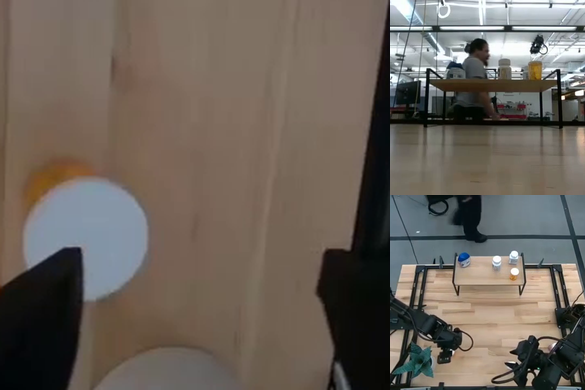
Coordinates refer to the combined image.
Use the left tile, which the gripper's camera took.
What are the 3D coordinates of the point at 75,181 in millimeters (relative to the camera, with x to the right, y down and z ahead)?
(-42, -5, 184)

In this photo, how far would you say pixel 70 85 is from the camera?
0.773 ft

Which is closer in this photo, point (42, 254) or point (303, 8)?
point (42, 254)

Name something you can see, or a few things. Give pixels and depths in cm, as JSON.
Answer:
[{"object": "upright orange bottle", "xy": [83, 231], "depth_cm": 18.4}]

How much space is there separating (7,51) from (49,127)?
3.8 centimetres

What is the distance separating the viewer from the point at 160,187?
263 millimetres

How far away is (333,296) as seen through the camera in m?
0.104

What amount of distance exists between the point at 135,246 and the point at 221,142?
9.7 centimetres

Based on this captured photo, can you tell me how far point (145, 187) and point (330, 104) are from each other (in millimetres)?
111

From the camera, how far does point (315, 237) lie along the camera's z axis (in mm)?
304

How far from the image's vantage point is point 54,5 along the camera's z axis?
22.5 centimetres

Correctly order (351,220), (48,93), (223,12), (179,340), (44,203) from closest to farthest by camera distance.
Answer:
(44,203)
(48,93)
(223,12)
(179,340)
(351,220)

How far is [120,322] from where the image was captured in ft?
0.891

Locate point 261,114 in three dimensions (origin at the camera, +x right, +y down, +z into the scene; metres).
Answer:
(0.033, -0.042, 0.274)

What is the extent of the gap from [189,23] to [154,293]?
13.7 centimetres

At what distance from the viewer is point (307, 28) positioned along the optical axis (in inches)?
10.73

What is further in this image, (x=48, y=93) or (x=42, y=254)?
(x=48, y=93)

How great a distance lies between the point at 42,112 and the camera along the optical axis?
23.4 cm
